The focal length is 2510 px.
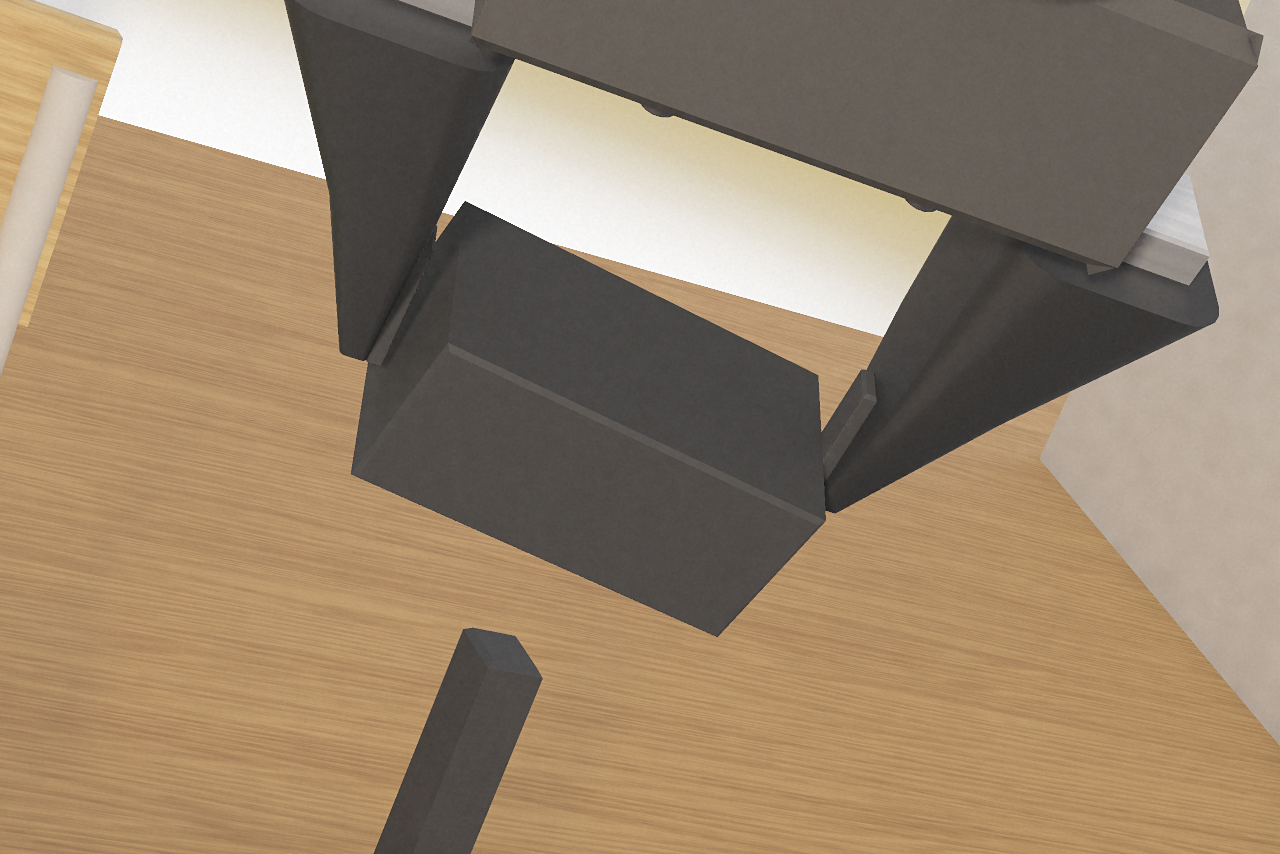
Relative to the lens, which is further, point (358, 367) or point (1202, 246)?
point (358, 367)

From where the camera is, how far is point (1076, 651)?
406.7 centimetres

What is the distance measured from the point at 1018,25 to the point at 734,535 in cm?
9.1

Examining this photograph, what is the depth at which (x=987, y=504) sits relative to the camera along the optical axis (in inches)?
185.75

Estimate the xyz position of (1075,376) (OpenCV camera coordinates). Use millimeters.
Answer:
(56, -6, 321)

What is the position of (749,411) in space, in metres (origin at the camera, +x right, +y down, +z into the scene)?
(0.015, -0.002, 0.344)

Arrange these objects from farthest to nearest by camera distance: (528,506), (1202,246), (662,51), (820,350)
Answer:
(820,350), (528,506), (1202,246), (662,51)

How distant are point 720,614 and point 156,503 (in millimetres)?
2879

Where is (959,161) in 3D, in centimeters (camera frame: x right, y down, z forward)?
(3.7, -3.0, 28.8)

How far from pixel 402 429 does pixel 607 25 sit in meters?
0.07

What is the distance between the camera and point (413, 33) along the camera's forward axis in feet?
0.95

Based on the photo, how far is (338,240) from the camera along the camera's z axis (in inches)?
12.39

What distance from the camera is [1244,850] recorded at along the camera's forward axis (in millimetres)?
3499

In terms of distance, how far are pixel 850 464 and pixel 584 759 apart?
2.62 meters

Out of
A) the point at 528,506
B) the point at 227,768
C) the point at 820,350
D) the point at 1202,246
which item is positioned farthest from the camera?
the point at 820,350

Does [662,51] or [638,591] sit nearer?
[662,51]

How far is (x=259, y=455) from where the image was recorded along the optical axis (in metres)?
3.46

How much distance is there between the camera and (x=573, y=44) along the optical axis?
0.913ft

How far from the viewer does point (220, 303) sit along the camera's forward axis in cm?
404.8

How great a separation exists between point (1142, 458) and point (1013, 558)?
1.588 ft

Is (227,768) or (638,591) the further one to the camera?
(227,768)

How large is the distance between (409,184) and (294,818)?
2.28 meters

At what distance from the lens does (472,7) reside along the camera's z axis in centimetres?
29.2
